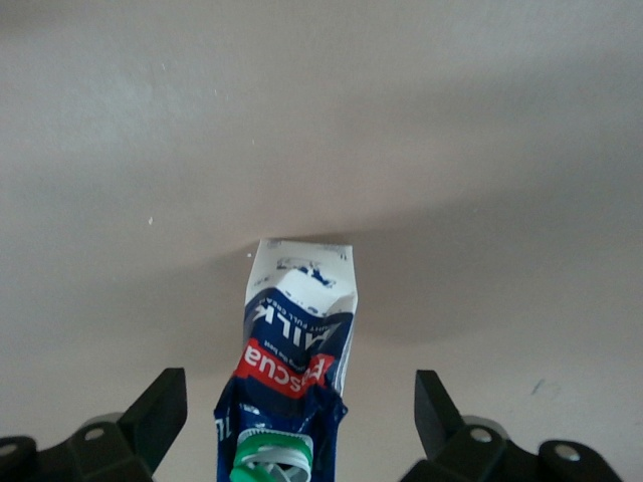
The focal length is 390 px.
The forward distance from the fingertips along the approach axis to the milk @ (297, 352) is 1.5 cm.
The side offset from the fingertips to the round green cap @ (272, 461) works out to 0.8 cm left.
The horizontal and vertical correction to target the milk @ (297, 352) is 0.2 cm left and 1.2 cm up.
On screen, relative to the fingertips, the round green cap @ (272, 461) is lower.
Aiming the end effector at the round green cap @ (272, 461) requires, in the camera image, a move down.
